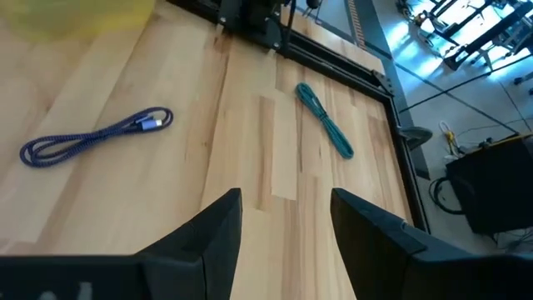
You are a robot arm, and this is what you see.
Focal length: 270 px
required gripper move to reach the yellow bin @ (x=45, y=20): 10.4 inches left, 3.5 inches up, 9.6 inches forward
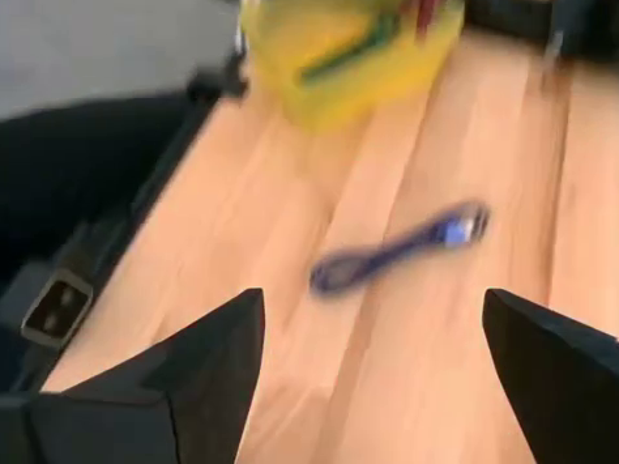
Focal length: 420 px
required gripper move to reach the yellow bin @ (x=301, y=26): 2.1 inches left, 4.0 inches up, 15.3 inches forward
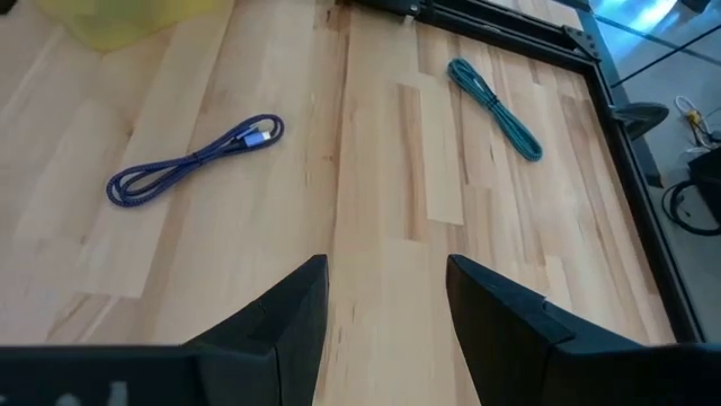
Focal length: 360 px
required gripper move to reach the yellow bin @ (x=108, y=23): 9.3 inches left, 3.8 inches up, 10.5 inches forward
